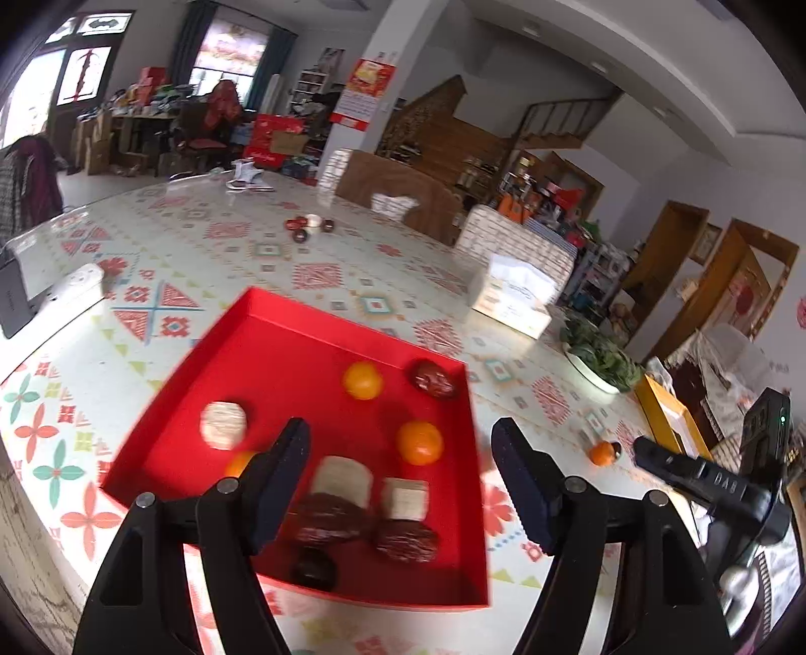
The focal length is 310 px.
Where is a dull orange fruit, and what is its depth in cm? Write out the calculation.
Position in the image: (421, 444)
Edges: (420, 420), (420, 465)
Apparent size = 465 - 420 = 45 px
Physical size ≈ 3.4 cm
Depth = focal length × physical size / apparent size = 310 × 3.4 / 45 = 23.4 cm
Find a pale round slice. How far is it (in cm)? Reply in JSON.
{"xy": [222, 426], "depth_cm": 17.6}
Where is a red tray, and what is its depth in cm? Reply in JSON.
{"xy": [275, 355], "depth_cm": 26.8}
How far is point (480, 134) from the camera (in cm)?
375.3
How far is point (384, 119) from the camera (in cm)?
228.8
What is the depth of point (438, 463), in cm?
24.7
